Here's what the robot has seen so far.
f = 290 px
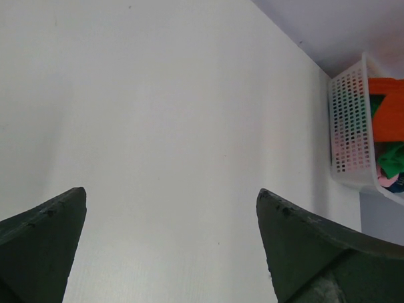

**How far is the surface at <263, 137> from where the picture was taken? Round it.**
I'd estimate 56 centimeters.

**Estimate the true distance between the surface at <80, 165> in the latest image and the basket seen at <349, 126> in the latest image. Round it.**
That's roughly 64 centimeters.

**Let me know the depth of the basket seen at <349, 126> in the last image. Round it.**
Around 72 centimeters.

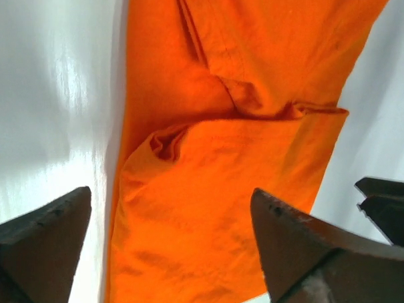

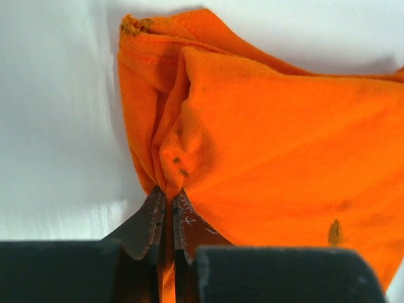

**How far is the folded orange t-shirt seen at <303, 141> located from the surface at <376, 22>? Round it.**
It comes to 8 centimeters.

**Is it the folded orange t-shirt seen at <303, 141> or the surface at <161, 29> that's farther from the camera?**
The folded orange t-shirt seen at <303, 141> is the farther one.

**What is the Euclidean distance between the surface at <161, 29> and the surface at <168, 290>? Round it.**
About 11 centimeters, straight-line.

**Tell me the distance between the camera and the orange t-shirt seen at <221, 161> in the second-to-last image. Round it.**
The depth is 20 centimeters.

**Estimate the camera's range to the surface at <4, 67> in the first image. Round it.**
About 27 centimeters.

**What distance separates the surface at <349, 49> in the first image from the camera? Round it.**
The surface at <349, 49> in the first image sits about 76 centimeters away.

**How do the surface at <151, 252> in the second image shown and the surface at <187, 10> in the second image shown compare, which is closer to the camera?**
Going with the surface at <187, 10> in the second image shown.

